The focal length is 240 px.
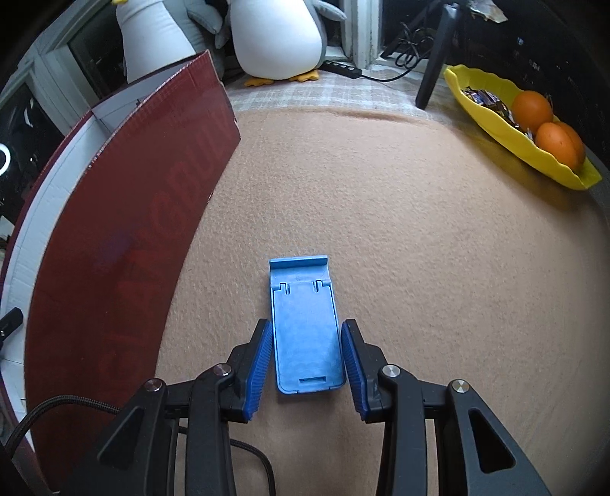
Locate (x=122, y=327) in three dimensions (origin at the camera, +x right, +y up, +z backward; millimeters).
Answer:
(-107, -36, -104)

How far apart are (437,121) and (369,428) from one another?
0.296 meters

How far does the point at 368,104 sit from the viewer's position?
0.216m

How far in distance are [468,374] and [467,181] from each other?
6.29 inches

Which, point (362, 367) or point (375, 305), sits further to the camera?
point (375, 305)

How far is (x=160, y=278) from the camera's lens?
0.136 meters

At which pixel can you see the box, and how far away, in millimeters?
(126, 229), 101 millimeters

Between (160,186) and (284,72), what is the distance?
244 millimetres

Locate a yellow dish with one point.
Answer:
(488, 111)

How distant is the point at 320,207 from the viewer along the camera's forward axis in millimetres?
167

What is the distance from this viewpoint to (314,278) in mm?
135

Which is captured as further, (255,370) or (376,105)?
(376,105)

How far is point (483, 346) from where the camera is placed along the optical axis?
4.65 inches

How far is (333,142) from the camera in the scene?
0.192 meters

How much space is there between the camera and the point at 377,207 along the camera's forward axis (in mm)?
163

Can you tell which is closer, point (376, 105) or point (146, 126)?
point (146, 126)

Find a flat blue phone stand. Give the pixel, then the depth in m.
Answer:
(305, 324), 0.121 m

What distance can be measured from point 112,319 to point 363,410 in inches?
5.16

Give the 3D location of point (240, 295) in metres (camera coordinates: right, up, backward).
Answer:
(-0.043, -0.020, -0.148)

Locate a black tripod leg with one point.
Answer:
(435, 57)

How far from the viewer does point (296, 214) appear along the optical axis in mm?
167
